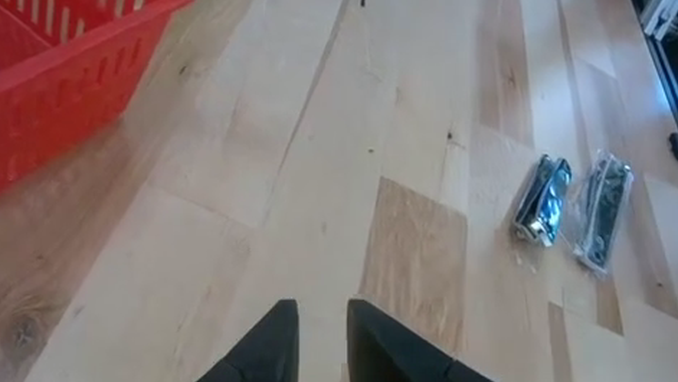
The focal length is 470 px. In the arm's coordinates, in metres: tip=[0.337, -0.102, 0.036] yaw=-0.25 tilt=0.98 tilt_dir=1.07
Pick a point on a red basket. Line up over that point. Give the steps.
Red basket: pixel (48, 35)
Spot straight below the gripper: (267, 374)
Error right in the image ≈ -0.094 m
Error up in the image ≈ 0.113 m
Image right, in the arm's axes = (cos(yaw), sin(yaw)) = (cos(-0.25), sin(-0.25)) = (0.969, -0.247)
Image up, in the arm's axes = (-sin(yaw), cos(yaw)) = (0.247, 0.969)
Move = error right × image right + error up × image up = -0.094 × (0.969, -0.247) + 0.113 × (0.247, 0.969) = (-0.063, 0.133) m
New position = tip + move = (0.337, -0.102) + (-0.063, 0.133) = (0.274, 0.031) m
Distance to move = √((-0.063)² + 0.133²) = 0.147 m
Lined up already (within 0.02 m)? 0.147 ≥ 0.02, so no
